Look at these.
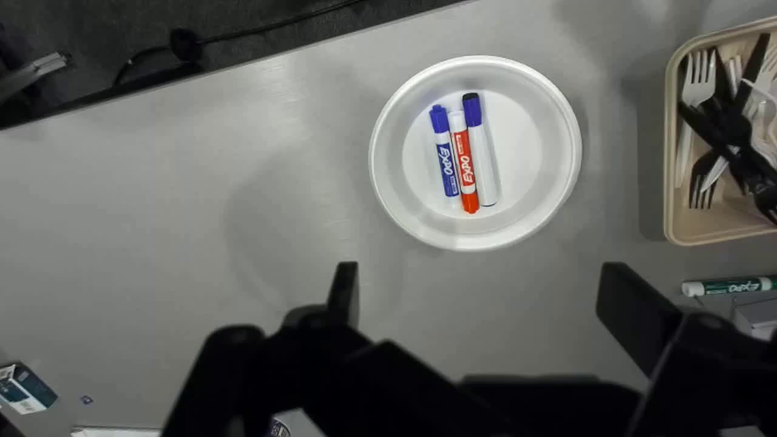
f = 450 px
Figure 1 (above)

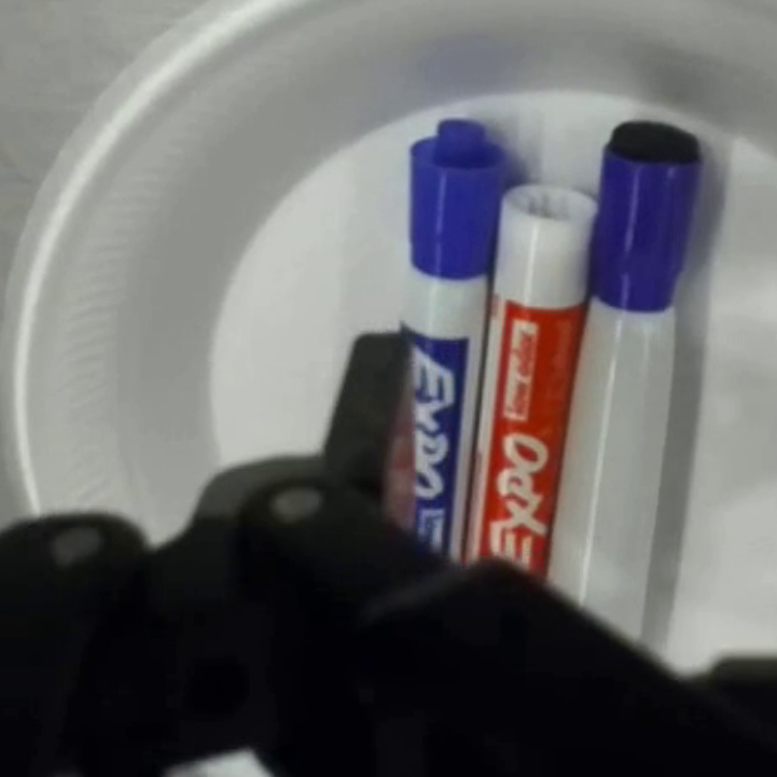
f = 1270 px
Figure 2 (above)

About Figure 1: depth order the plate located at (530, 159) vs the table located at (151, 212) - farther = the table
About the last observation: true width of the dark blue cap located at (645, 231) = 0.016 m
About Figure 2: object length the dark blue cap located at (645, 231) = 0.034 m
